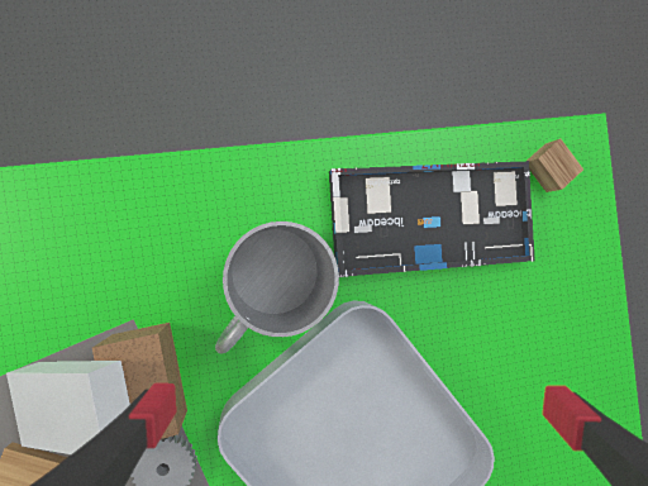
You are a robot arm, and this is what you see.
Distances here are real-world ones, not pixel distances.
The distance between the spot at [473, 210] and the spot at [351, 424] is 9.9 in.
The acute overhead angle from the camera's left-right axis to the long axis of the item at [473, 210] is 4 deg.
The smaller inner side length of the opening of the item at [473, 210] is 3.6 in.
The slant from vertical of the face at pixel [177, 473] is 90 deg.
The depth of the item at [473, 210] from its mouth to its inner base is 0.4 in.
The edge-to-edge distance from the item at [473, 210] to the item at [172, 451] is 8.2 in.
